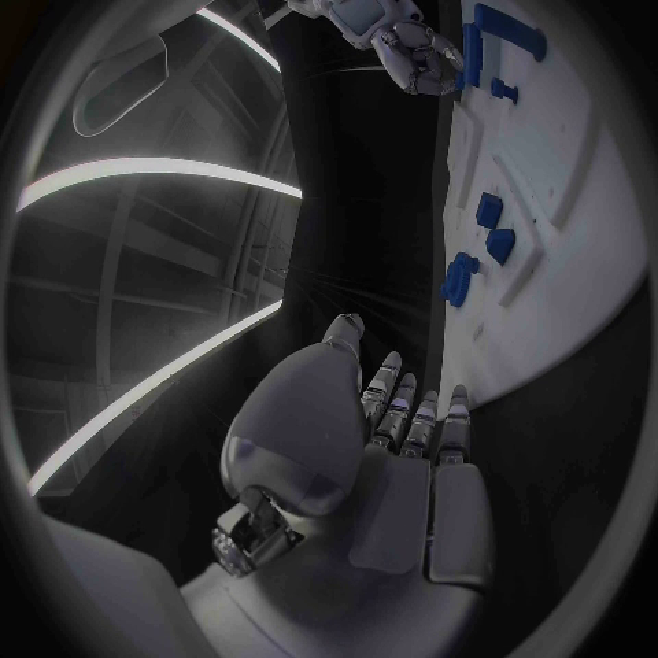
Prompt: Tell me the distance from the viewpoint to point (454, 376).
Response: Point (454, 376) sits about 19.1 centimeters away.

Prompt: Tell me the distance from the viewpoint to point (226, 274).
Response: Point (226, 274) sits about 191.9 centimeters away.

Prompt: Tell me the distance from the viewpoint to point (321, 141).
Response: Point (321, 141) sits about 107.5 centimeters away.

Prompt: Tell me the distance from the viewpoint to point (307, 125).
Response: Point (307, 125) sits about 100.7 centimeters away.

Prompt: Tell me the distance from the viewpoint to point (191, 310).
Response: Point (191, 310) sits about 187.6 centimeters away.

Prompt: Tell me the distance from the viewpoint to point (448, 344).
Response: Point (448, 344) sits about 23.0 centimeters away.

